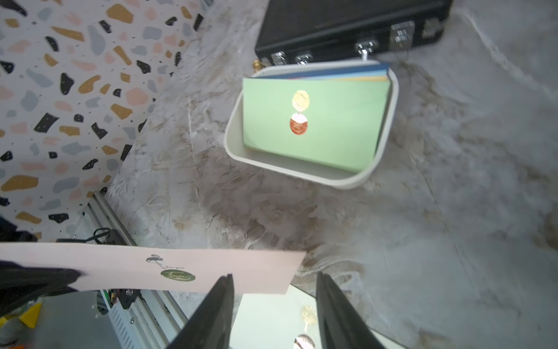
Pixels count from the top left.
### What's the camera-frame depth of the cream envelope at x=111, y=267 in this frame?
About 15.9 cm

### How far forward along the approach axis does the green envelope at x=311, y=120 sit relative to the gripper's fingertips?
About 22.4 cm

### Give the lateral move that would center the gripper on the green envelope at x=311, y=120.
5.1 cm to the right

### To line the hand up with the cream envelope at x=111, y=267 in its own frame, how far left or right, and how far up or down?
13.3 cm to the left / 4.7 cm down

